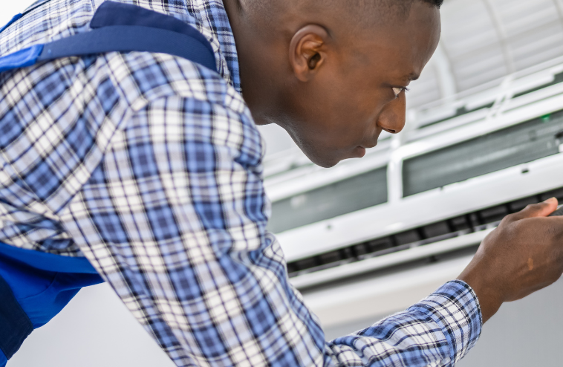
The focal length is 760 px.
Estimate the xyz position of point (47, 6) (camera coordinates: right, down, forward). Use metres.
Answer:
(-0.26, -0.20, 0.86)

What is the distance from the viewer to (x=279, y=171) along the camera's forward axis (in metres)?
1.96

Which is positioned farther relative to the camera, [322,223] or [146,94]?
[322,223]

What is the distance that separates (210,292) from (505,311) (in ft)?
3.40

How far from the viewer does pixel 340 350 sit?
2.49ft

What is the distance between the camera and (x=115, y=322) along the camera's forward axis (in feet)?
7.84

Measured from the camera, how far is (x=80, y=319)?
8.25ft

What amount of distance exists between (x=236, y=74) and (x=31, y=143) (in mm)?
277

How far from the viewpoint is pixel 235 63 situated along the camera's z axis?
0.92 m

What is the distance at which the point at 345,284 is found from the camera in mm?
1719

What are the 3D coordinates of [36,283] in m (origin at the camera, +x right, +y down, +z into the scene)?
(-0.25, 0.10, 0.81)

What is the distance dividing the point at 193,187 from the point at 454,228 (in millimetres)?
927

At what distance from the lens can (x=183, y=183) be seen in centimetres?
66

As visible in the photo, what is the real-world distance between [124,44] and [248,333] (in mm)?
285

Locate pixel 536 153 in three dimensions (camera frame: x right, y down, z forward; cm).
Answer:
(47, -5, 136)

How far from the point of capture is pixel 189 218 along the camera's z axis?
0.66 meters

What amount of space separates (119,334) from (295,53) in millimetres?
1649

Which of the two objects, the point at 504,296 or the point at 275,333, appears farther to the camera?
the point at 504,296

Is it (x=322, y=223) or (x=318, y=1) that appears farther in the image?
(x=322, y=223)

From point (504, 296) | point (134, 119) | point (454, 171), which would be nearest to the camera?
point (134, 119)

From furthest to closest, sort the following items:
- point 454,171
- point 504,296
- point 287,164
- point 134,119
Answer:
1. point 287,164
2. point 454,171
3. point 504,296
4. point 134,119

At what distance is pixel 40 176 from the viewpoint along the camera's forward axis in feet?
2.35

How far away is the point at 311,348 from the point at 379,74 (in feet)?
1.19
